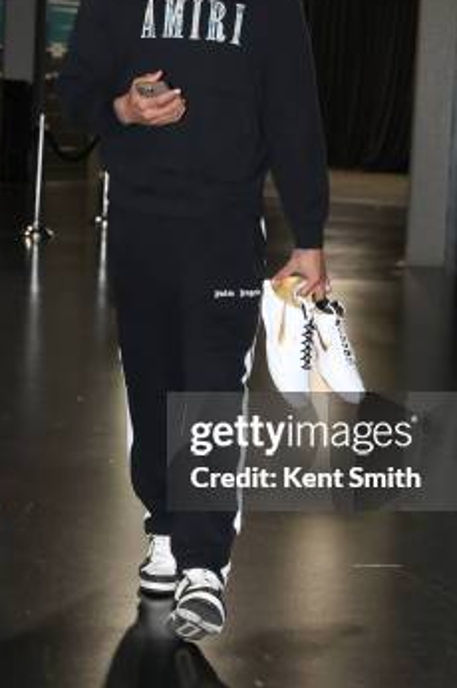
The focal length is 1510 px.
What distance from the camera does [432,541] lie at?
411cm

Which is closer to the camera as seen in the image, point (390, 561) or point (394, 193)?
point (390, 561)

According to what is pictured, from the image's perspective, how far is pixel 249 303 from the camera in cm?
330

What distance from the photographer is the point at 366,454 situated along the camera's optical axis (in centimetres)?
509

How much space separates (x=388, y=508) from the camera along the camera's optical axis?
4405mm

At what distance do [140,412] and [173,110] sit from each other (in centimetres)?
74

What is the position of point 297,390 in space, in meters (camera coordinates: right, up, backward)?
(0.15, -0.10, -3.42)

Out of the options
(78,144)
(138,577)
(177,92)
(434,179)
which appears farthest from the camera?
(78,144)

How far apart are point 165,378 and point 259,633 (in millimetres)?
595

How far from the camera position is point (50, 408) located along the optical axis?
5.54 metres

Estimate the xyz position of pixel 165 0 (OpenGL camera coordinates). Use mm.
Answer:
(-135, 735, -3210)

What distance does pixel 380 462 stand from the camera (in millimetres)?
5017

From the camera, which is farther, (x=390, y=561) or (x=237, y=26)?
(x=390, y=561)

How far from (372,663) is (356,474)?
1.64m

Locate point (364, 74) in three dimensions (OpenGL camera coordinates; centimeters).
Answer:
(215, 425, -2363)

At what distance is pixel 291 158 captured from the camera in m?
3.26

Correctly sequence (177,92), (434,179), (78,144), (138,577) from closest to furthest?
(177,92) < (138,577) < (434,179) < (78,144)

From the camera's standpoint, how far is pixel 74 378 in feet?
20.0

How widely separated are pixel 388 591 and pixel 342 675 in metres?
0.56

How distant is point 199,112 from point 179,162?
0.11 m

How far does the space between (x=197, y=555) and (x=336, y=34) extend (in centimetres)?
2116

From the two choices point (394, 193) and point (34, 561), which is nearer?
point (34, 561)

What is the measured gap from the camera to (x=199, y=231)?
3.22m
